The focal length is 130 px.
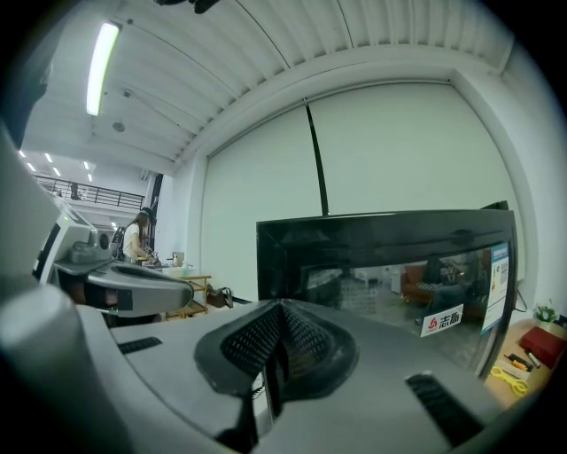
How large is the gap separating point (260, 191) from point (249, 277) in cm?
84.8

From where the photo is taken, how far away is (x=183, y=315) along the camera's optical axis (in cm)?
94.5

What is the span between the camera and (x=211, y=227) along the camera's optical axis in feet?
5.338

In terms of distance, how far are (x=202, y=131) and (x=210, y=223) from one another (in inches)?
56.42

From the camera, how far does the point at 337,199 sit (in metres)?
0.932

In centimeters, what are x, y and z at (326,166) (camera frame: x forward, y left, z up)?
(98.6, -34.9, 52.5)

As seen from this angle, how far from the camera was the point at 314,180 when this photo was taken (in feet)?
3.329

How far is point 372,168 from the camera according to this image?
80.9cm

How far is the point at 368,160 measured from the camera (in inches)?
32.46

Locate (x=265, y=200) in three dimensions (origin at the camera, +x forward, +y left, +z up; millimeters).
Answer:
(1227, 166, 287)

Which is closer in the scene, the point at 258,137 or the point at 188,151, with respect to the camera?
the point at 258,137

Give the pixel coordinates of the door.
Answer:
(399,267)

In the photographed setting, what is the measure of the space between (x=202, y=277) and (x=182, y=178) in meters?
1.842

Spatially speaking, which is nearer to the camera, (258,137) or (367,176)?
(367,176)

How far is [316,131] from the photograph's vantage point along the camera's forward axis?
1.039 metres

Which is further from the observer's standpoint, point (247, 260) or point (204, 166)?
point (204, 166)

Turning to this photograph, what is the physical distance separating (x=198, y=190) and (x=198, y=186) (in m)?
0.058

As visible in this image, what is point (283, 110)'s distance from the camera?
120.1cm
